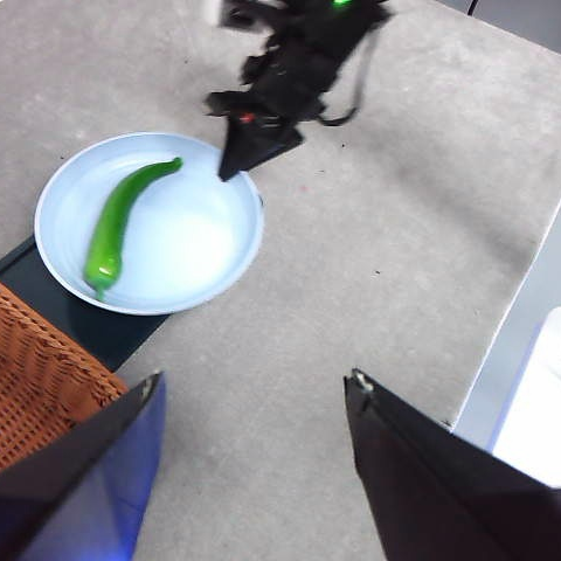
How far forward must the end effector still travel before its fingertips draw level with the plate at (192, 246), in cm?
about 41.7 centimetres
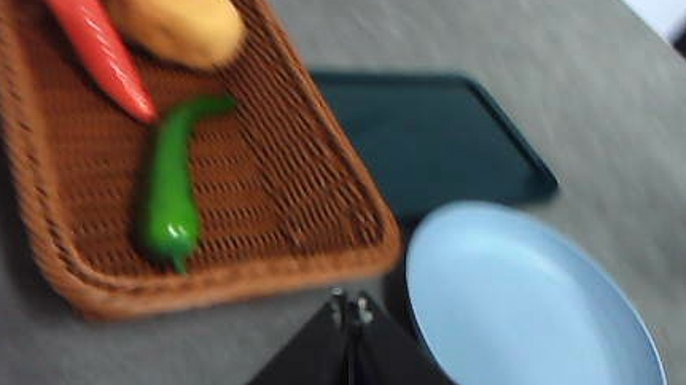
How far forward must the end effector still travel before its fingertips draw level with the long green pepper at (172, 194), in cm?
about 25.1 centimetres
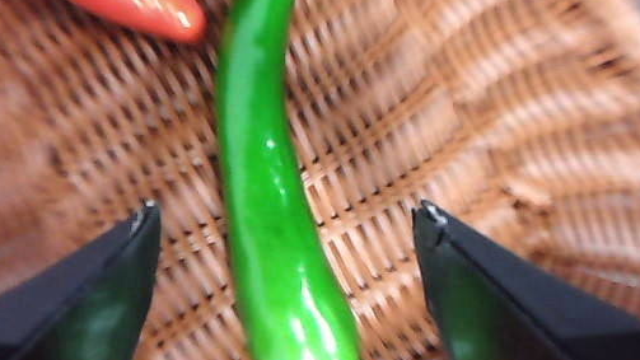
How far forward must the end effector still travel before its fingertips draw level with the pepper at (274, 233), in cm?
about 3.5 centimetres
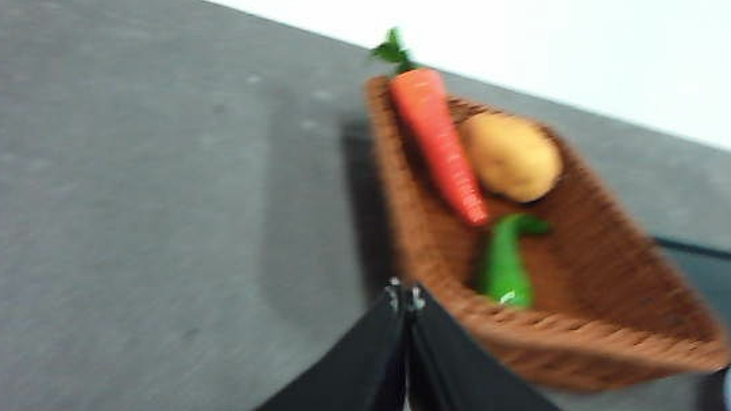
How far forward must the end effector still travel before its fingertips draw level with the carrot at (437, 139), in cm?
about 34.1 centimetres
